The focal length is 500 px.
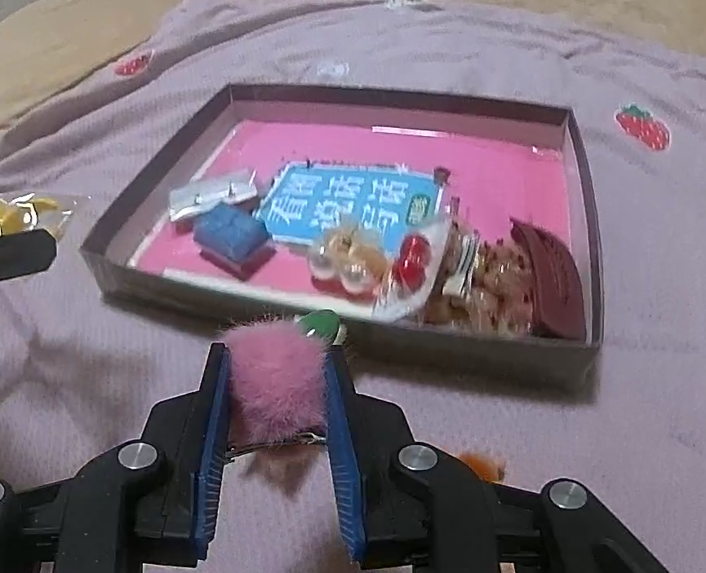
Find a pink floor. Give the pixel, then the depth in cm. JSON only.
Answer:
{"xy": [528, 182], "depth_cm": 35.3}

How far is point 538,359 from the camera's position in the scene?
0.751 feet

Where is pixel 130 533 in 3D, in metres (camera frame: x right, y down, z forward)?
(-0.030, 0.037, 0.061)

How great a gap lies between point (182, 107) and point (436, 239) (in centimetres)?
30.7

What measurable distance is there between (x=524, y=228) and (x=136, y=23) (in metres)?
0.785

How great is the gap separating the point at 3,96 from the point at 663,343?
2.844 feet

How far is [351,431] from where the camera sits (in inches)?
3.52

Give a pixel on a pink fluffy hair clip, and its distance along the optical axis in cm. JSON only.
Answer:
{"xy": [275, 384], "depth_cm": 11.7}

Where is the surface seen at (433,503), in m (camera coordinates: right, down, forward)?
(0.013, 0.033, 0.071)

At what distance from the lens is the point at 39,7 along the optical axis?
1.015m

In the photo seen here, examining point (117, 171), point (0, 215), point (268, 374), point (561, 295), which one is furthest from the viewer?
point (117, 171)

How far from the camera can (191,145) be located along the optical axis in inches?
15.05

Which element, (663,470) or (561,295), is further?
(561,295)

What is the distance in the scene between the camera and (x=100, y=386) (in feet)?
0.842

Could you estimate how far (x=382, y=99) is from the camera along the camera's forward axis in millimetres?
395

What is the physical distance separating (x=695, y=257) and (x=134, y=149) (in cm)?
46.1

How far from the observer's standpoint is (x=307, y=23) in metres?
0.568

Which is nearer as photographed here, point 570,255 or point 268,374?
point 268,374

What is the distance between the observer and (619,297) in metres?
0.275
